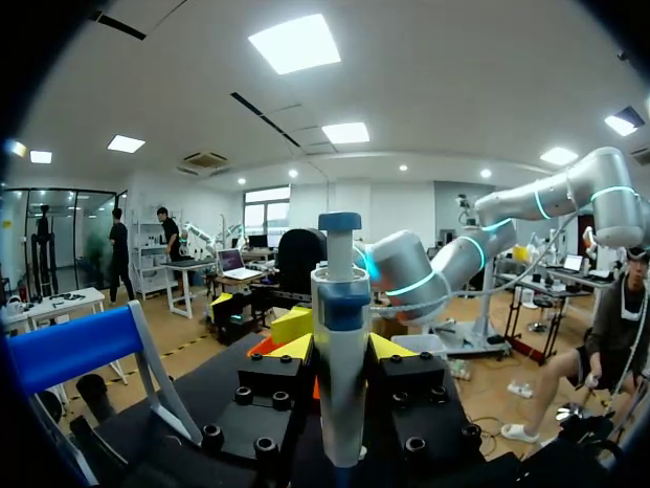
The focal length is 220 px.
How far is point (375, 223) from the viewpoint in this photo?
16.875ft

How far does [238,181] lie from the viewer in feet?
16.848

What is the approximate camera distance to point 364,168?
4.348 m

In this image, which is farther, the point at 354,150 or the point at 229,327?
the point at 354,150

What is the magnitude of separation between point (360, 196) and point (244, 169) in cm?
274.1

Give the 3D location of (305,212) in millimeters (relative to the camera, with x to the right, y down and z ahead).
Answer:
(-519, -829, 5738)

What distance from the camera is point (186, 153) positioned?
3100mm

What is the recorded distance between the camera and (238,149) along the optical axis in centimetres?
336.5

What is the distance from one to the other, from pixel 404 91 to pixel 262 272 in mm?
2423

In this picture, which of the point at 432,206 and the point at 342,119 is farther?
the point at 432,206

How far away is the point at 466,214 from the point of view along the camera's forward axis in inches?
75.03

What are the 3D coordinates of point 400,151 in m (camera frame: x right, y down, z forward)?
(1.270, -1.608, 3.435)

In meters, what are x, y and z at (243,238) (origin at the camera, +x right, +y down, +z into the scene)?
(-1.278, -0.096, 3.321)

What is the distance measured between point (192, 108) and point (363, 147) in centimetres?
272.8

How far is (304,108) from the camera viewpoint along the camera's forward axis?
2290 mm

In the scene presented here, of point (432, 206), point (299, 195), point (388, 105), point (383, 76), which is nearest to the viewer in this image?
point (383, 76)

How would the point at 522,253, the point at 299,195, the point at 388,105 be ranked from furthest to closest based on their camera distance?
the point at 299,195 → the point at 522,253 → the point at 388,105

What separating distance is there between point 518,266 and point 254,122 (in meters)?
5.631

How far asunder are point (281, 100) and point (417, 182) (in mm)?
3923

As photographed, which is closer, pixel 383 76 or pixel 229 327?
pixel 383 76

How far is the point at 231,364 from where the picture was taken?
534 millimetres

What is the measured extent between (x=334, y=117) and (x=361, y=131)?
1.624 ft

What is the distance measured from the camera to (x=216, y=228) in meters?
5.468
